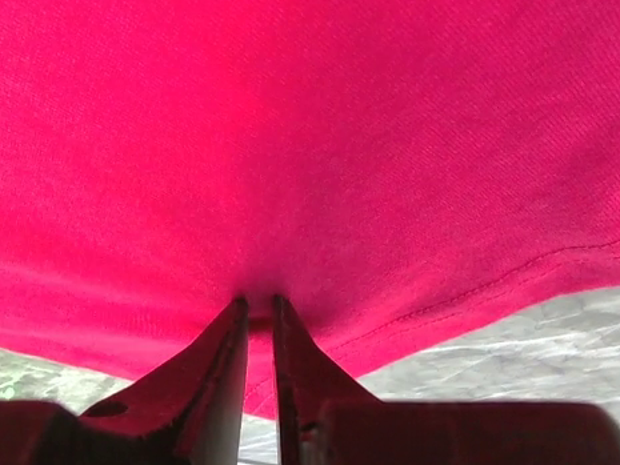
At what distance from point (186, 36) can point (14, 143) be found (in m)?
0.042

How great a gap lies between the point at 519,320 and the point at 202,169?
115 millimetres

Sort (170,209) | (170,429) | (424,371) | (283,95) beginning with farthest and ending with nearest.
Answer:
(424,371)
(170,209)
(283,95)
(170,429)

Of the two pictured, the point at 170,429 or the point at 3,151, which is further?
the point at 3,151

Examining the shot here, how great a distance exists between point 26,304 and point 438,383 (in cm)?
15.2

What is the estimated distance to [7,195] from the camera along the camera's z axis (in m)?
0.106

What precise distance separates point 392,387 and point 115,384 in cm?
10.9

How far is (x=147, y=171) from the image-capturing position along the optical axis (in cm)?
10.4

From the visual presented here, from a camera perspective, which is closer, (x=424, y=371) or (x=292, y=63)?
(x=292, y=63)

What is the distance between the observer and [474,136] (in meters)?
0.102

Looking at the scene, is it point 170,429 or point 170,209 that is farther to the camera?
point 170,209

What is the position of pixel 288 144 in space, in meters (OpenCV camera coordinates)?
(-0.004, -0.017, 0.101)

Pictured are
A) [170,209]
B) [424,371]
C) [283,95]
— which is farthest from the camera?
[424,371]

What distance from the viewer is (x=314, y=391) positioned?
8.3cm

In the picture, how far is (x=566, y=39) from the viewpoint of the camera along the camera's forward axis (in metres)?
0.087

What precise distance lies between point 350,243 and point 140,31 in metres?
0.064

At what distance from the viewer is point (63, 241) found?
11.8 centimetres

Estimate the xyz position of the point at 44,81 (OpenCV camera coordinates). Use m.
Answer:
(-0.046, -0.026, 0.088)

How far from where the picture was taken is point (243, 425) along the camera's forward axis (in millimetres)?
243

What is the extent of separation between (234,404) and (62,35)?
8.3 cm

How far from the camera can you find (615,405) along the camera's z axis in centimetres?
24.9

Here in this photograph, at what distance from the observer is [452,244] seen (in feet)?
0.410

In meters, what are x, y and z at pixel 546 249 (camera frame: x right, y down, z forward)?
(0.058, 0.004, 0.132)
